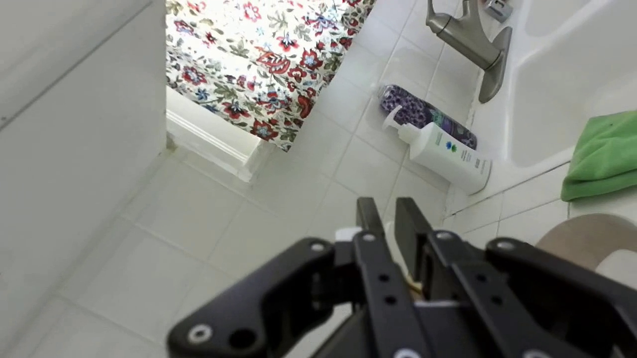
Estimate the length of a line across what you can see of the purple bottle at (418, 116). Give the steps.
Real size ≈ 22.1 cm
Edge pixels: (379, 94), (475, 148)
Apparent size = sqrt((475 - 379)^2 + (148 - 94)^2) = 110 px
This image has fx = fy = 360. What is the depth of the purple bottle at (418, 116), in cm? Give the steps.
Distance = focal length * real size / apparent size = 360 * 22.1 / 110 = 72.3 cm
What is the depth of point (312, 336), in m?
0.37
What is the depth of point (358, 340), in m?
0.08
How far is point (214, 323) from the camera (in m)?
0.09
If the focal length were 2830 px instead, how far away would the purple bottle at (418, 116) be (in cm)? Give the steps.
Distance = focal length * real size / apparent size = 2830 * 22.1 / 110 = 568.6 cm
